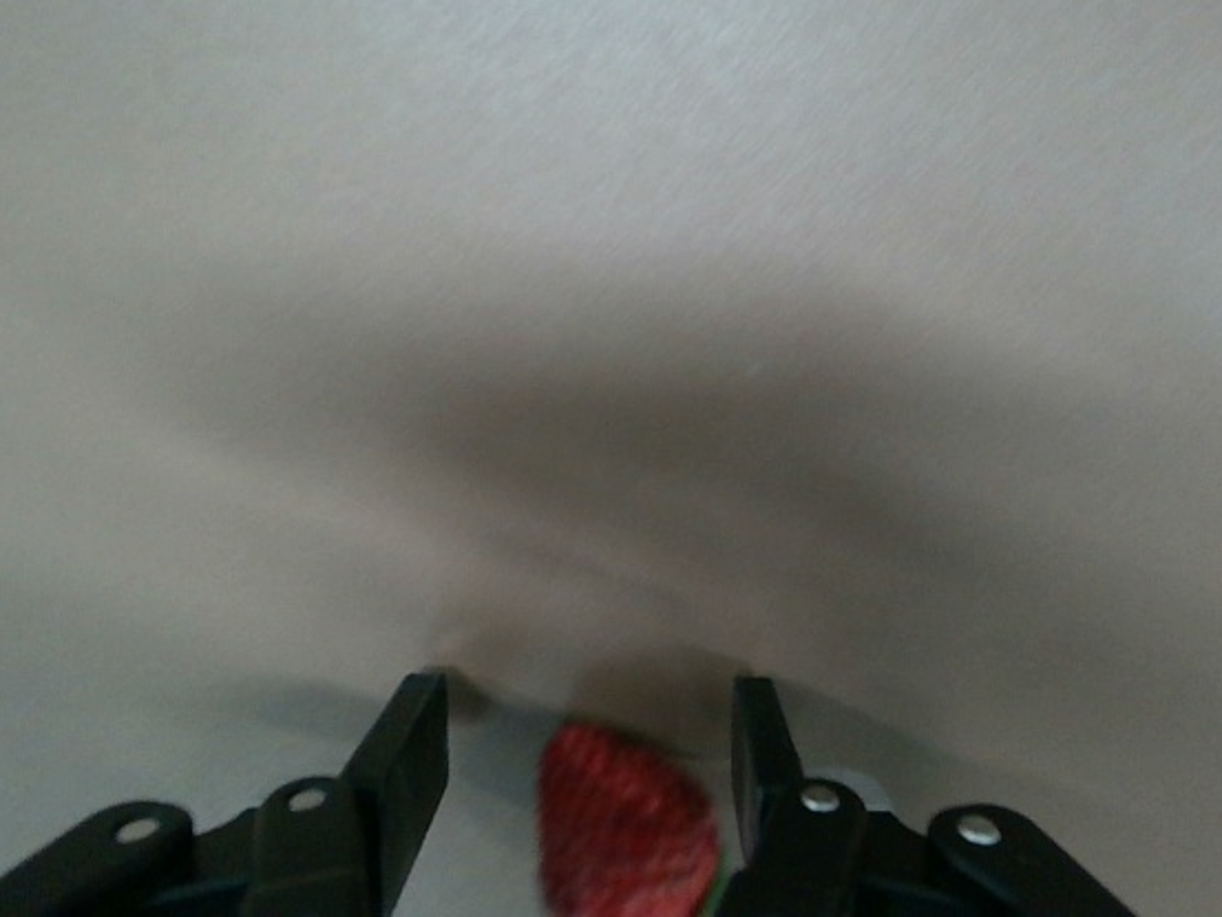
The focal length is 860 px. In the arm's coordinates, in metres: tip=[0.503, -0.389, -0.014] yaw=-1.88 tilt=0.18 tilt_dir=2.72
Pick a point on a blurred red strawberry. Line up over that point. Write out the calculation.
Blurred red strawberry: pixel (624, 831)
Spot straight below the gripper: (587, 720)
Error right in the image ≈ 0.008 m
Error up in the image ≈ -0.005 m
Image right, in the arm's axes = (cos(yaw), sin(yaw)) = (cos(-1.88), sin(-1.88)) = (-0.304, -0.953)
Image up, in the arm's axes = (-sin(yaw), cos(yaw)) = (0.953, -0.304)
Move = error right · image right + error up · image up = 0.008 · (-0.304, -0.953) + (-0.005) · (0.953, -0.304) = (-0.007, -0.006) m
New position = tip + move = (0.503, -0.389) + (-0.007, -0.006) = (0.496, -0.395) m
Distance to move = √((-0.007)² + (-0.006)²) = 0.009 m
Lined up before moving (within 0.02 m)? 0.009 < 0.02, so yes
